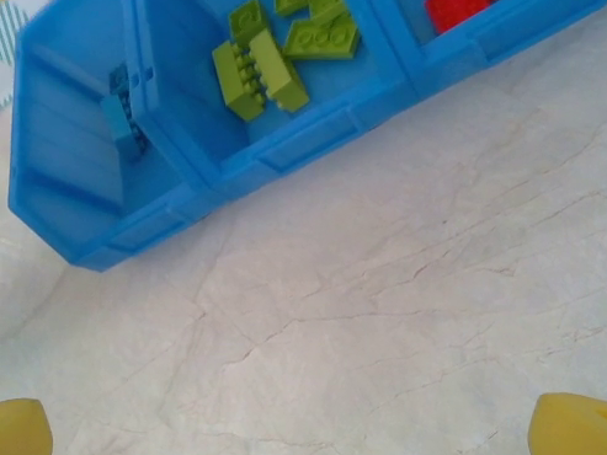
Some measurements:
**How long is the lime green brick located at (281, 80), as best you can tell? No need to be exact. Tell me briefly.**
around 70 millimeters

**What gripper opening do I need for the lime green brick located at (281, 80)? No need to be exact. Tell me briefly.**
roughly 27 millimeters

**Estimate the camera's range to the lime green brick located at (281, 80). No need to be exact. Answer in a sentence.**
The lime green brick located at (281, 80) sits about 369 millimeters away.

